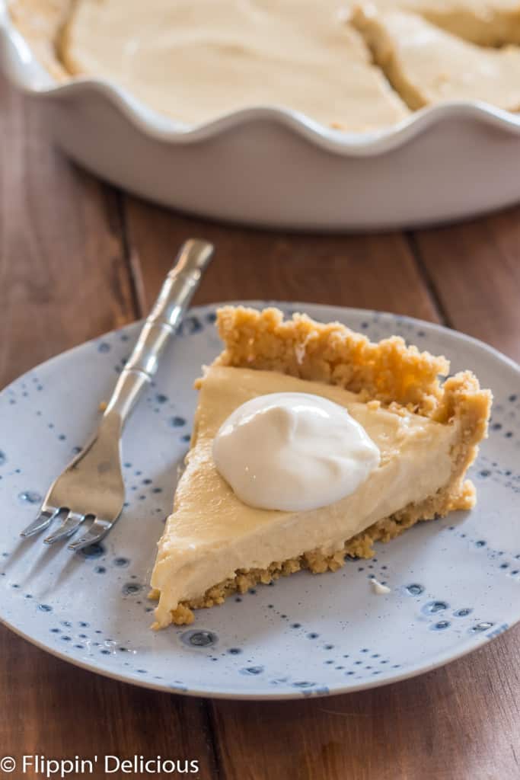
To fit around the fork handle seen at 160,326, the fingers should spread 0.012m.
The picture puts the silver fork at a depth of 0.538m.
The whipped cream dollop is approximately 0.052m in width.
